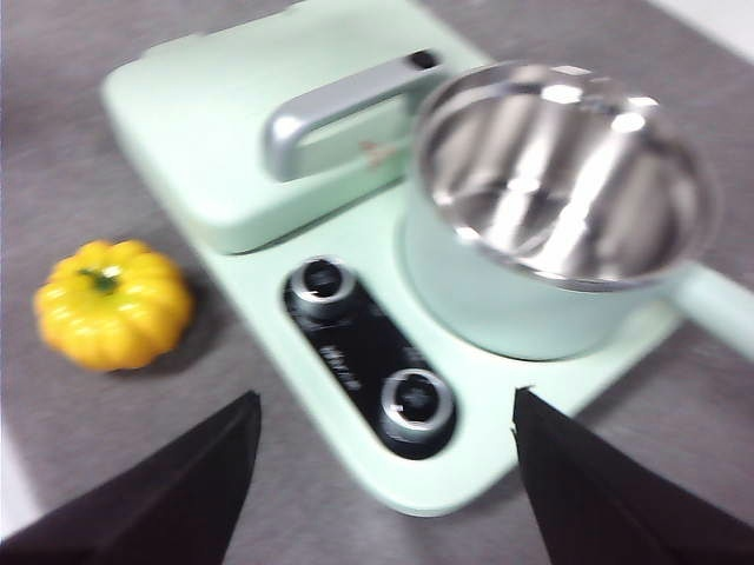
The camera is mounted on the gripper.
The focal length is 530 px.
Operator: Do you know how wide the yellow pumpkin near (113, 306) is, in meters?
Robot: Approximately 0.083m.
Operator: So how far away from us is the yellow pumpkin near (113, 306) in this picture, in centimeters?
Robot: Somewhere near 30.6cm.
